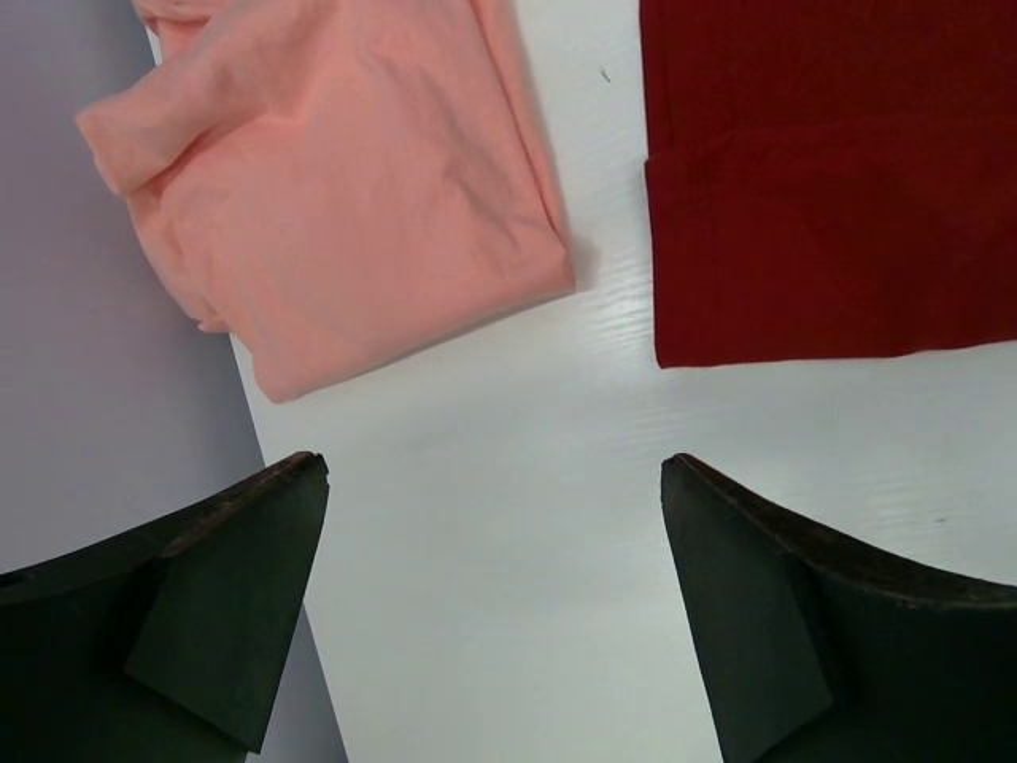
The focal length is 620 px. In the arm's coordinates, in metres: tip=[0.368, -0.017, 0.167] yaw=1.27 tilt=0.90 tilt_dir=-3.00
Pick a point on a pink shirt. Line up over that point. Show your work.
Pink shirt: pixel (342, 191)
Going straight down, the gripper lands at: (658, 396)
Gap right in the image ≈ -0.141 m
Gap up in the image ≈ 0.097 m
Image right, in the arm's axes = (cos(yaw), sin(yaw)) = (cos(1.27), sin(1.27)) = (0.296, 0.955)
Image up, in the arm's axes = (-sin(yaw), cos(yaw)) = (-0.955, 0.296)
Move = gap right · image right + gap up · image up = -0.141 · (0.296, 0.955) + 0.097 · (-0.955, 0.296) = (-0.134, -0.106) m
Goal = tip + move = (0.368, -0.017) + (-0.134, -0.106) = (0.234, -0.123) m
Distance to move = √((-0.134)² + (-0.106)²) = 0.171 m
Lined up before moving (within 0.02 m)? 0.171 ≥ 0.02, so no
